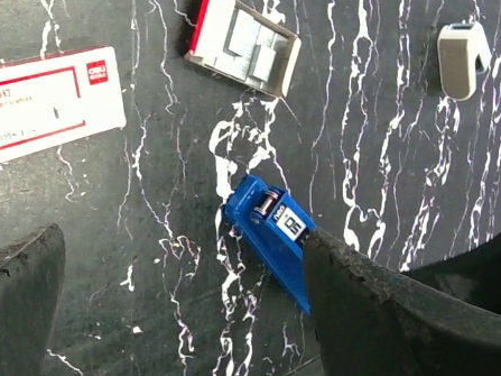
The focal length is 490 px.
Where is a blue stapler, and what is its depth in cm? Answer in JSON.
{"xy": [272, 222], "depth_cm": 28.7}
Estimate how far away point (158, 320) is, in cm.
29.4
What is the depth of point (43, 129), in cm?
20.5
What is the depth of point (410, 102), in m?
0.419
